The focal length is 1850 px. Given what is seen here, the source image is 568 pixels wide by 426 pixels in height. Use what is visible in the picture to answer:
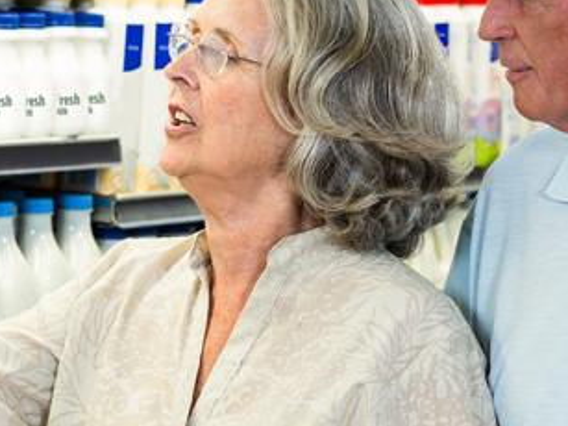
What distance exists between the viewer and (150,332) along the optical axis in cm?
196

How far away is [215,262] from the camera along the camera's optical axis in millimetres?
2012

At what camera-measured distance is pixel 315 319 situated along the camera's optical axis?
1886mm

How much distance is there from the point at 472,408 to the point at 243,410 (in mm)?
233

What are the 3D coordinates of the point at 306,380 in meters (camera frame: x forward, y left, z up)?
(1.83, -0.02, -0.17)

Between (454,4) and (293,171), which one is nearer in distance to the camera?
(293,171)

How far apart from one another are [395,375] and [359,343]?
49 millimetres

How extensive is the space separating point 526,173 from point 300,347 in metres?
0.36

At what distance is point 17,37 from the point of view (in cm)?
311

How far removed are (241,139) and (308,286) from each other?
174 millimetres

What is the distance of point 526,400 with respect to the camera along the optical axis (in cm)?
192

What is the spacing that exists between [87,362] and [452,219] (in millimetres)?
2160

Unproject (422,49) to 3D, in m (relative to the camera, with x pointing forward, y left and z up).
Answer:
(1.99, -0.15, 0.18)

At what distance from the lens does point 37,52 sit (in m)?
3.13

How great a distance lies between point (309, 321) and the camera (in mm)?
1888

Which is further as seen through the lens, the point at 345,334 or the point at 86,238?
the point at 86,238

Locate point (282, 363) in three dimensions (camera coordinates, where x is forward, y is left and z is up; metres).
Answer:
(1.86, 0.00, -0.15)

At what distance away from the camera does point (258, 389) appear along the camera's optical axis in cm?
186

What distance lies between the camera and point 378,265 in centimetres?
194

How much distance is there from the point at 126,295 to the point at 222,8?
0.33 m
